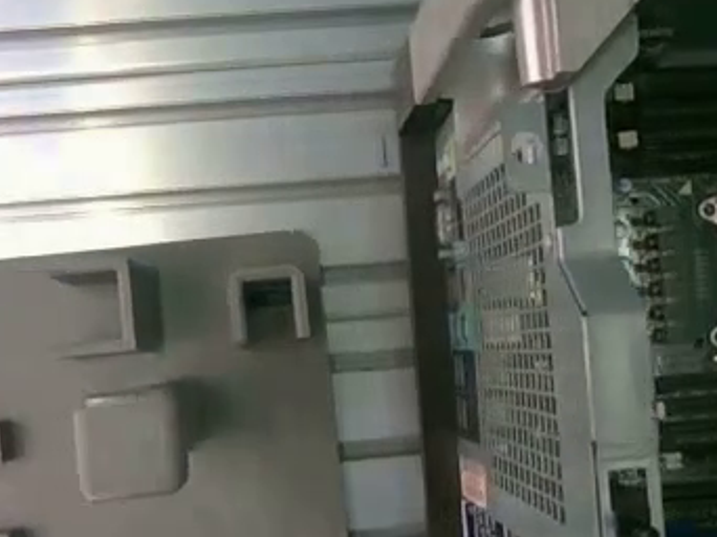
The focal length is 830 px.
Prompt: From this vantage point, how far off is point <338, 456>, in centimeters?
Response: 36.4 centimeters

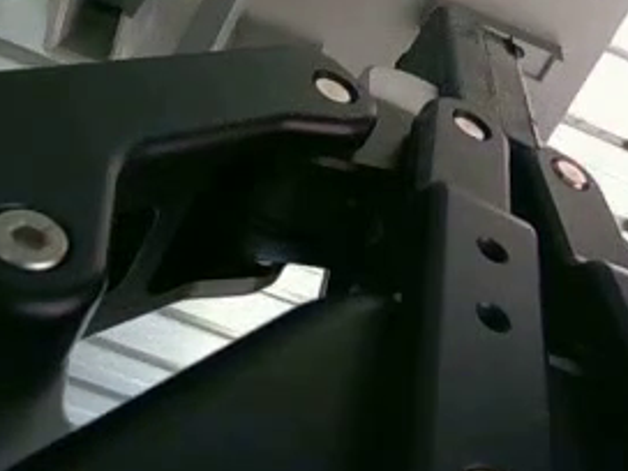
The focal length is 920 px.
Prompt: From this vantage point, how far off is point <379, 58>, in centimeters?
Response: 37.7 centimeters

